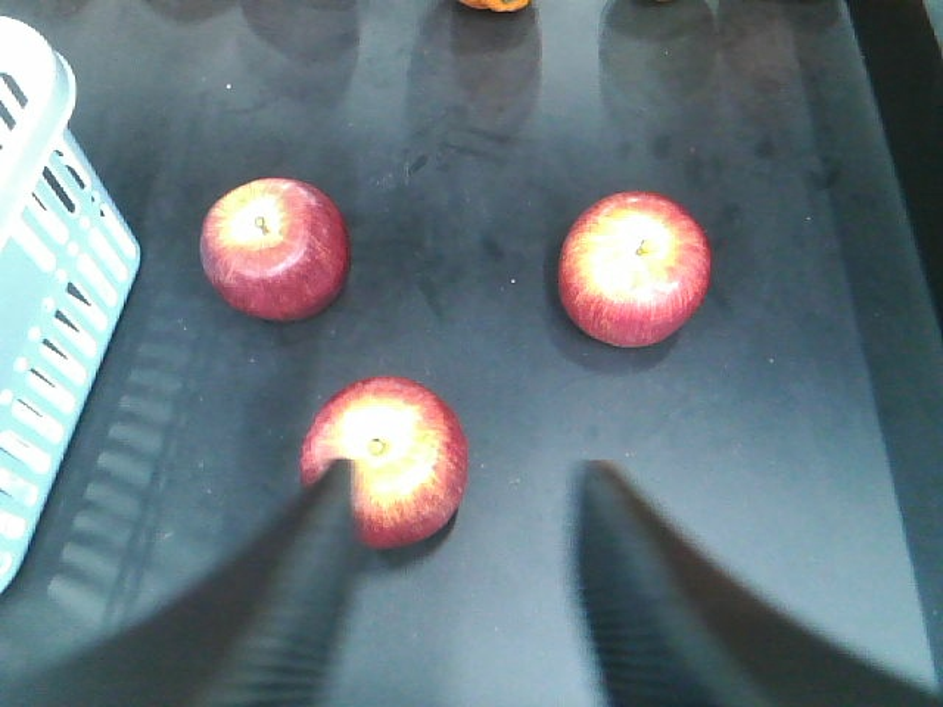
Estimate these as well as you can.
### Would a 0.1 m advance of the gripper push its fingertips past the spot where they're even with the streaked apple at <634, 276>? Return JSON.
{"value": false}

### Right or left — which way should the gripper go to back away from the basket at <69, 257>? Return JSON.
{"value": "right"}

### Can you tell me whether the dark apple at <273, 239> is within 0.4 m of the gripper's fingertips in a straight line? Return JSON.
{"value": true}

